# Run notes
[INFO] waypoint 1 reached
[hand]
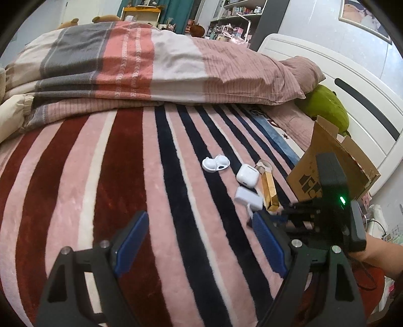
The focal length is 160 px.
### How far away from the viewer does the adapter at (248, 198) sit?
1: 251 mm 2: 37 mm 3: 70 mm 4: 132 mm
1

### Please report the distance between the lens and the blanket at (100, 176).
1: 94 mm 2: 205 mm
2

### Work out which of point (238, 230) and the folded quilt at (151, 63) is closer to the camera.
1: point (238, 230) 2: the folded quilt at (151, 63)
1

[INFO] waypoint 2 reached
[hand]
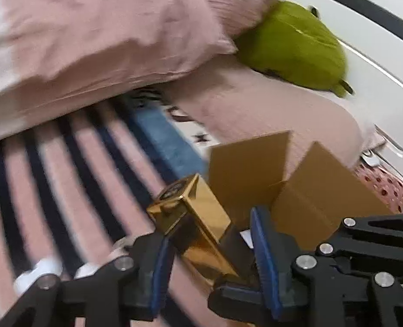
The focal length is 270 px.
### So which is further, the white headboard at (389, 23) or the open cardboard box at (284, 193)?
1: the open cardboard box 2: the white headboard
2

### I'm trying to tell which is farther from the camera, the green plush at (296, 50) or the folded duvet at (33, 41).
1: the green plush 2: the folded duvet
1

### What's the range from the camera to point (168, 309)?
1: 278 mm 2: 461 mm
1

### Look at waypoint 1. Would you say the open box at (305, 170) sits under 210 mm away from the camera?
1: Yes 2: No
2

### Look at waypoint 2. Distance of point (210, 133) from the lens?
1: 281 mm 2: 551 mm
2

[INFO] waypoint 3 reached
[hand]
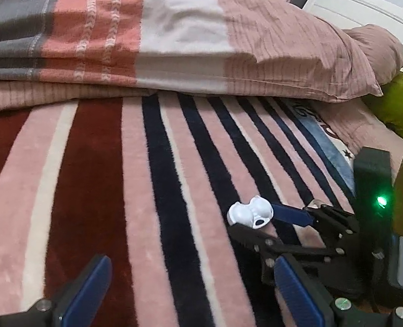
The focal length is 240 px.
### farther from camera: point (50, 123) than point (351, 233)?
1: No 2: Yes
2

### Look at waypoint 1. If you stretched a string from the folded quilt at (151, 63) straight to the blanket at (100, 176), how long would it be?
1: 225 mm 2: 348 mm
2

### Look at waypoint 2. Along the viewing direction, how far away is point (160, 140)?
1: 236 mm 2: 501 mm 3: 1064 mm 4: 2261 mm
2

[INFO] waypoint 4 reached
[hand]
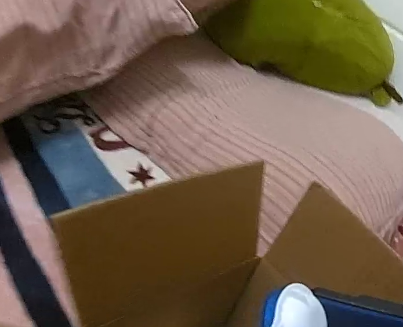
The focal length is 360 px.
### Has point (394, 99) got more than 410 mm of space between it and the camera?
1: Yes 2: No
1

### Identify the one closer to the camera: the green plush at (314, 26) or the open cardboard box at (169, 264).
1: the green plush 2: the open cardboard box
2

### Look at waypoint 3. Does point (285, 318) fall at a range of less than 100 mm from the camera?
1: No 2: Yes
1

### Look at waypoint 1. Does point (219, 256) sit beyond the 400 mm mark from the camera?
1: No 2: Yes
1

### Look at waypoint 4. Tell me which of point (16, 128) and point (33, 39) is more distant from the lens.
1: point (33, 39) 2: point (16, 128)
2

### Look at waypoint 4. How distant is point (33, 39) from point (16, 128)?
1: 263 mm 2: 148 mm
2

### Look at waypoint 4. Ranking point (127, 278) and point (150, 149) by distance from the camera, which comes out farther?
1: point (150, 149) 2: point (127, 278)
1

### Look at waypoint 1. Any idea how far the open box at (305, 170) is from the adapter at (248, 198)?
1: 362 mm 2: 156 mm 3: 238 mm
2

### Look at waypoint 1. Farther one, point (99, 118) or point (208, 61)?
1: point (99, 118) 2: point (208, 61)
2

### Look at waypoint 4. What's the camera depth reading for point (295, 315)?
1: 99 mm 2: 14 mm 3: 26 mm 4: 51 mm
1

